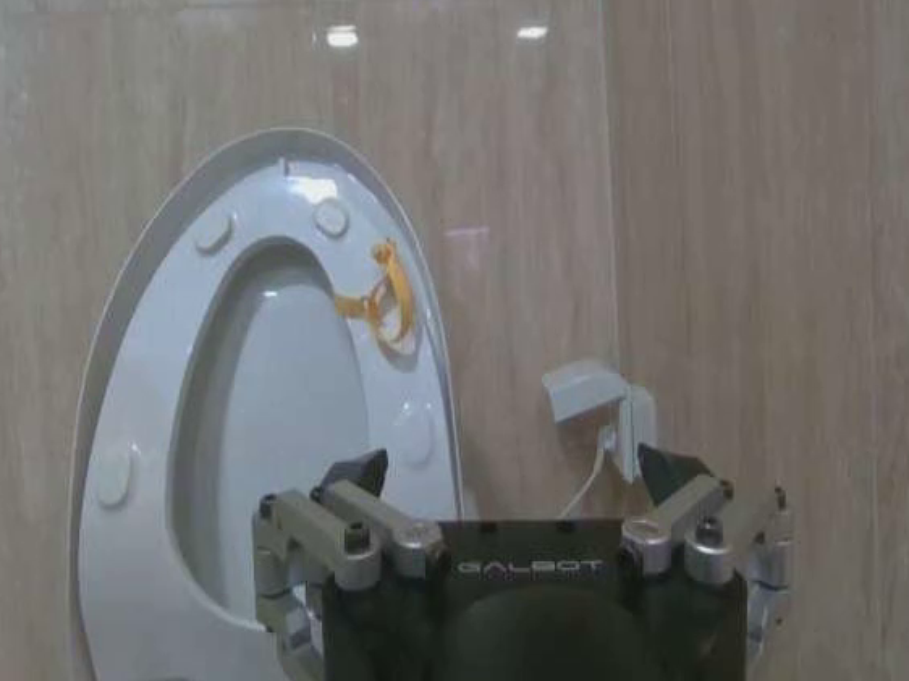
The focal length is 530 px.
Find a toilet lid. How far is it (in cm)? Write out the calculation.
Location: (233, 384)
Edge pixels: (79, 408), (451, 404)
Apparent size = √((451 − 79)² + (408 − 404)²) = 372 px
True size ≈ 36.5 cm
Distance = focal length × true size ÷ apparent size = 530 × 36.5 ÷ 372 = 52.0 cm
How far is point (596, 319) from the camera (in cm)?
88.9
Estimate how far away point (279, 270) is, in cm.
58.6
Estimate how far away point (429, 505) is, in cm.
50.9
